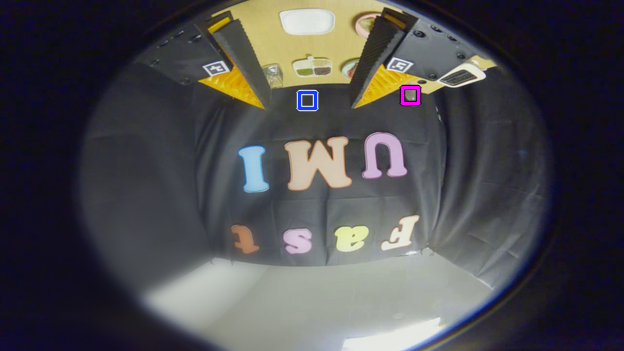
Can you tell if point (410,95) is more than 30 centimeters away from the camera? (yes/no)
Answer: Yes.
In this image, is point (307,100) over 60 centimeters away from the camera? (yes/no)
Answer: Yes.
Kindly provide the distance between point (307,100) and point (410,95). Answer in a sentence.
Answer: The actual distance between point (307,100) and point (410,95) is close to 56.7 centimeters.
